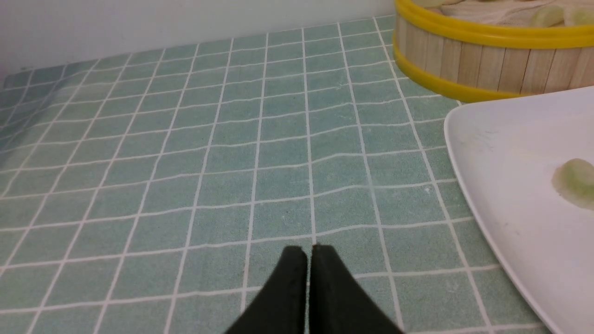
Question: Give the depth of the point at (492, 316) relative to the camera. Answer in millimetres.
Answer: I'd say 234mm.

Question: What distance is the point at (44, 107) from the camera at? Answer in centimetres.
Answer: It's 47.9cm away.

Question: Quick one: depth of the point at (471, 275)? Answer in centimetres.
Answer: Approximately 25.4cm.

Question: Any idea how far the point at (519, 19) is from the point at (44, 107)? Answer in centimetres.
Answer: Approximately 51.4cm.

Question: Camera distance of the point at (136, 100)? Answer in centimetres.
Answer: That's 46.6cm.

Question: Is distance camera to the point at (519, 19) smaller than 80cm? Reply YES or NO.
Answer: YES

